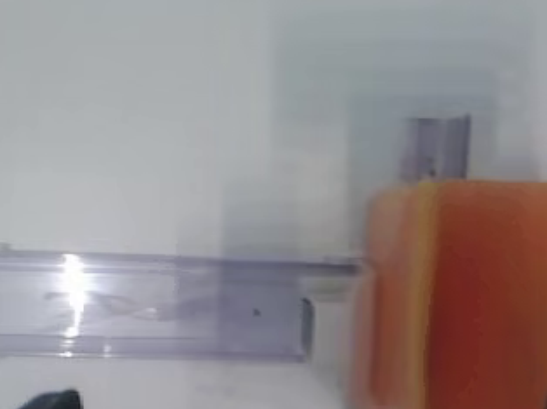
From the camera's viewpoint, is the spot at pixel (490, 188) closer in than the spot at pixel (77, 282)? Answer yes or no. Yes
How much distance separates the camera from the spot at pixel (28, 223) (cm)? 28.6 cm
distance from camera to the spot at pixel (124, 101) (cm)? 28.5 cm
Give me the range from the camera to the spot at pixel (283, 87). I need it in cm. 28.6 cm
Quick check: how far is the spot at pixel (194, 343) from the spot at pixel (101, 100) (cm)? 8.7 cm
